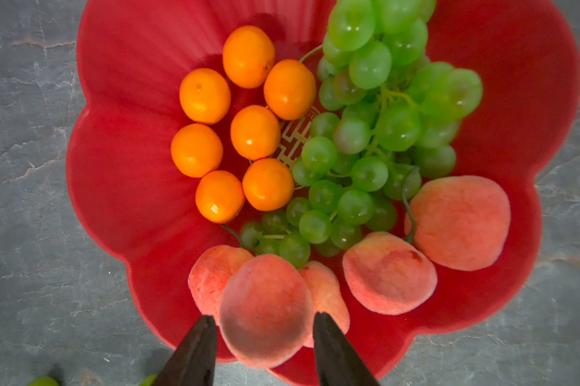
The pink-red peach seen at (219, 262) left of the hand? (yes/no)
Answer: yes
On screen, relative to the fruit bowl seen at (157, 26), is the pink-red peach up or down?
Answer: down
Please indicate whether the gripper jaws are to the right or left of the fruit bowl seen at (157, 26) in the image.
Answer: right
